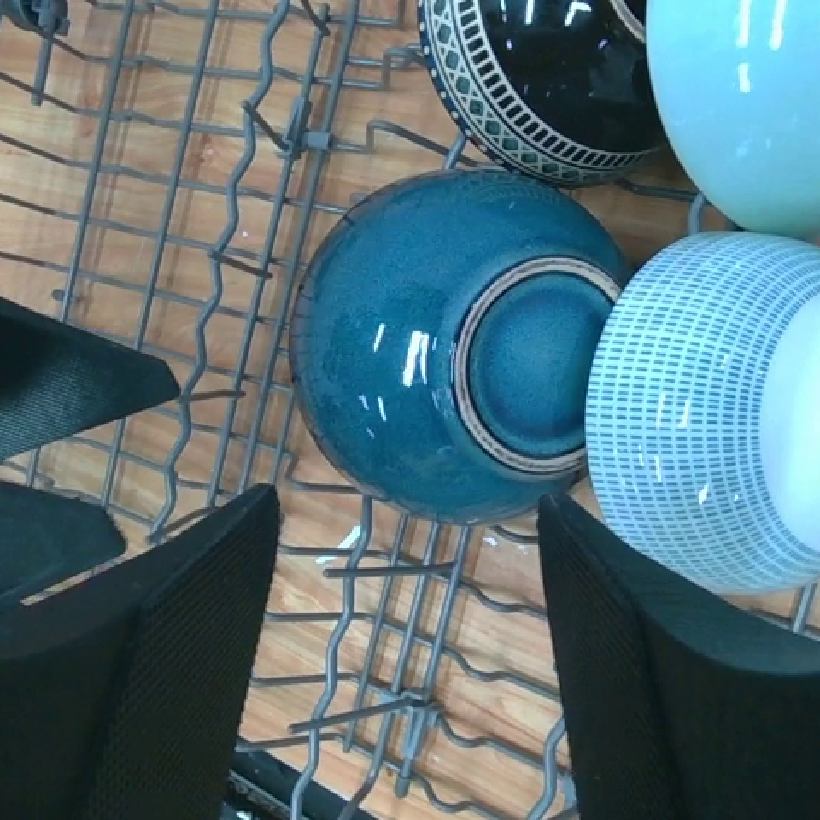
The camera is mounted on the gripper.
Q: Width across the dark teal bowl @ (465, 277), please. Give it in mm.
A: 92
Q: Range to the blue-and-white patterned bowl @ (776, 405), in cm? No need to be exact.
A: 18
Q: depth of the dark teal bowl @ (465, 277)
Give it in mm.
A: 197
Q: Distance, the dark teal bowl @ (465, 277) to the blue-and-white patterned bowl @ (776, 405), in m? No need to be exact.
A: 0.08
